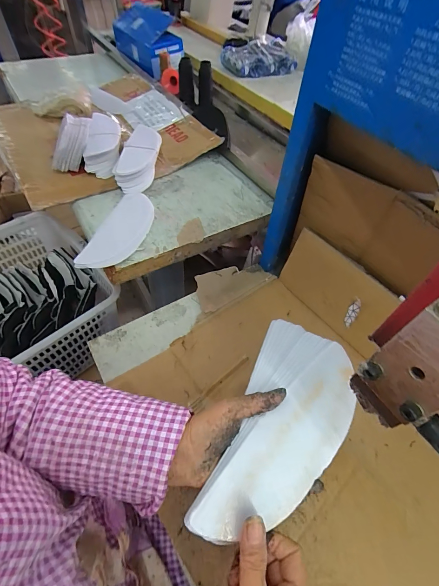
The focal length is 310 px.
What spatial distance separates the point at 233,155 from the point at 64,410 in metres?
0.703

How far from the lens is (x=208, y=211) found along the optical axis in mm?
668

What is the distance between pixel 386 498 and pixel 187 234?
0.532 meters

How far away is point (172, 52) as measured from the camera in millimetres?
1086

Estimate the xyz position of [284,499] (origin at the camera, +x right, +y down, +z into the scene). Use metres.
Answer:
(0.058, 0.184, 0.273)

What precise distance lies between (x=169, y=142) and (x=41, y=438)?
758 mm

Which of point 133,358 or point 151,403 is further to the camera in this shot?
point 133,358

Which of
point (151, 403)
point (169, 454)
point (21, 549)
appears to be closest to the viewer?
point (21, 549)

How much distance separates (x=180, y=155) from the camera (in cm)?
78.2

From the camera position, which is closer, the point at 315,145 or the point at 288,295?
the point at 315,145

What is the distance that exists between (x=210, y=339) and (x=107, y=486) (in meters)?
0.280

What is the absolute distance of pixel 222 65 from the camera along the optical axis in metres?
1.045

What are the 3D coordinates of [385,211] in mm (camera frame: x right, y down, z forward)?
(240, -117, 438)

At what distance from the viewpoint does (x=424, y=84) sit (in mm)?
277

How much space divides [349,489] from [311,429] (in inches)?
7.43

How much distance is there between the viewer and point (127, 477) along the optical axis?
0.925ft

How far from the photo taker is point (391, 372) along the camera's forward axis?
0.484 ft

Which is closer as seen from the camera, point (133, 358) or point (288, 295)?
point (133, 358)

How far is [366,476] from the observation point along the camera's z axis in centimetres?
42.0

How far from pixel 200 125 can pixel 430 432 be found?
2.875ft

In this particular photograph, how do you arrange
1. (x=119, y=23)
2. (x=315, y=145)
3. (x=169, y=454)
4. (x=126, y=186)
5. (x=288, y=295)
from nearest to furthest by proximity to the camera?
(x=169, y=454) → (x=315, y=145) → (x=288, y=295) → (x=126, y=186) → (x=119, y=23)

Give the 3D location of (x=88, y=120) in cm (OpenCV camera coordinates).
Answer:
(-34.0, -44.7, 79.5)

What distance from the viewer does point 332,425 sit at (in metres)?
0.304
